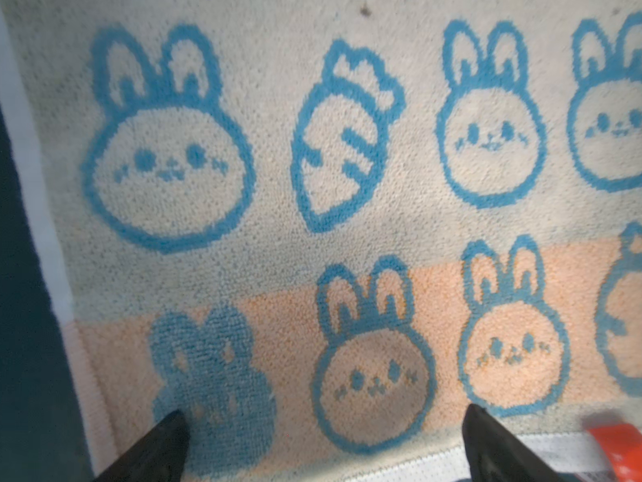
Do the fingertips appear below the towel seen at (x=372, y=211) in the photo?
Yes.
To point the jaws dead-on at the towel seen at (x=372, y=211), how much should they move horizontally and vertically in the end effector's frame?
Right: 0.018 metres; up: 0.054 metres.
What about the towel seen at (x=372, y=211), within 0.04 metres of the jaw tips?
No.
